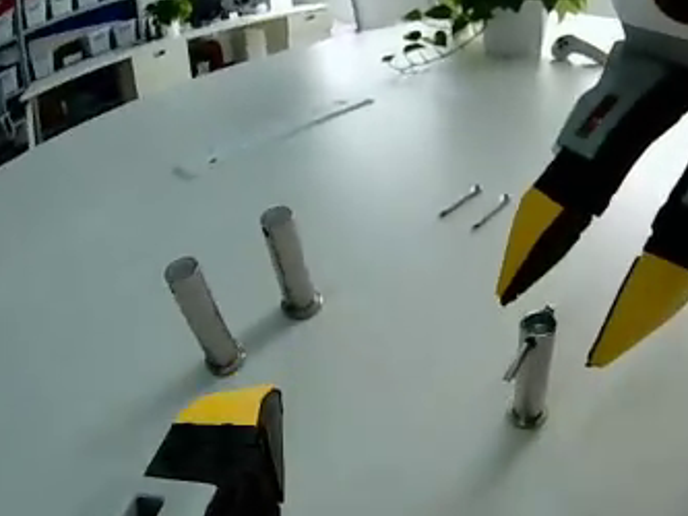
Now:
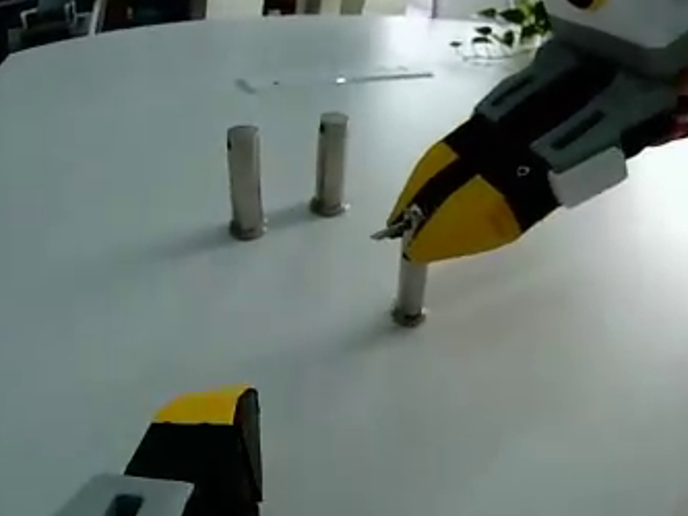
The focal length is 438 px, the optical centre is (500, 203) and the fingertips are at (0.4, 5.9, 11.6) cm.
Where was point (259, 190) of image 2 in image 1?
[220, 317]
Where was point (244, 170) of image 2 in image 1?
[196, 303]
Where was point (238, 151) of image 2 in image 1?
[185, 292]
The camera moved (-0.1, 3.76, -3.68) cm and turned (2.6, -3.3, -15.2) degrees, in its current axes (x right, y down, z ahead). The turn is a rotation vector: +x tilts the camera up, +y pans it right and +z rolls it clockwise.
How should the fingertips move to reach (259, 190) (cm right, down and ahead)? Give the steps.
In image 1: (220, 317)
Lens distortion: too large to triangulate
Depth by eye ≈ 22.6 cm
Right of the camera ≈ -14.0 cm
Down from the camera ≈ -0.7 cm
Offset = (right, down, depth) − fingertips = (-14.0, -0.7, 22.6) − (0.4, 5.9, 11.6) = (-14.4, -6.6, 11.0) cm
Is that point where the fingertips would close? no
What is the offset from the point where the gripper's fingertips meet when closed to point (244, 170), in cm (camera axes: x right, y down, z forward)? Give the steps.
In image 1: (196, 303)
Lens distortion: too large to triangulate
Depth by eye ≈ 21.1 cm
Right of the camera ≈ -14.1 cm
Down from the camera ≈ -1.8 cm
Offset = (right, down, depth) − fingertips = (-14.1, -1.8, 21.1) − (0.4, 5.9, 11.6) = (-14.5, -7.7, 9.5) cm
Is that point where the fingertips would close? no
